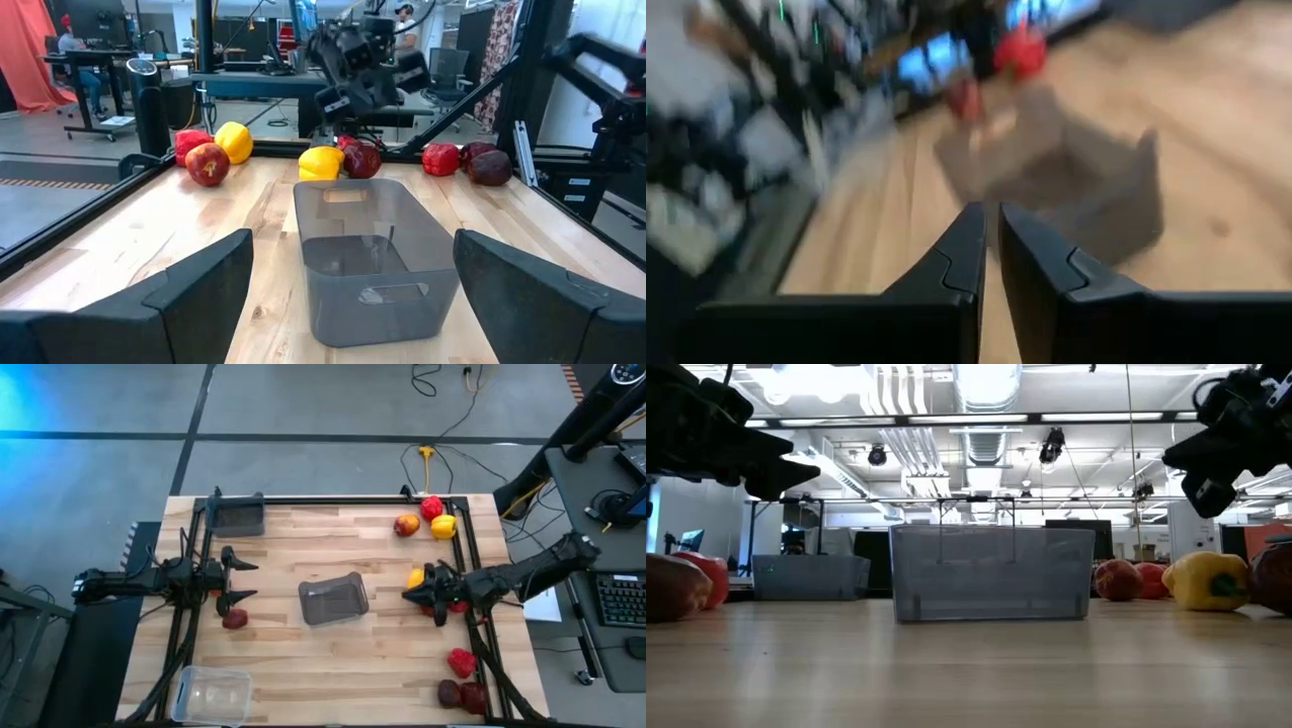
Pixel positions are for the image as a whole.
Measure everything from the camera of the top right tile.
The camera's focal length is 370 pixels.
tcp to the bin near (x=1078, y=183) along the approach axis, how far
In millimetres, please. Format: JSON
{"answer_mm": 204}
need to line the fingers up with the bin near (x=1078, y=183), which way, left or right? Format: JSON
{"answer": "right"}
